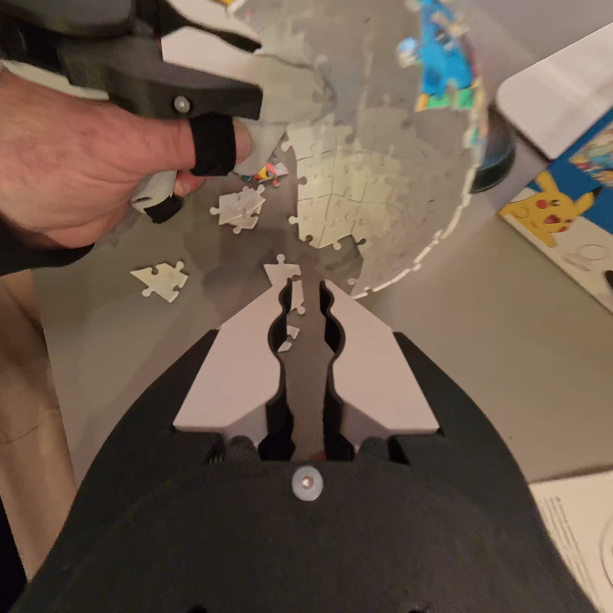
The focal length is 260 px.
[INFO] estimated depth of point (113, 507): 1.9 in
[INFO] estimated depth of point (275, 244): 7.8 in
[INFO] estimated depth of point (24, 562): 6.2 in
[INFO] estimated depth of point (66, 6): 3.5 in
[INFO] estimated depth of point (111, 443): 2.3 in
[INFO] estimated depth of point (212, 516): 1.8 in
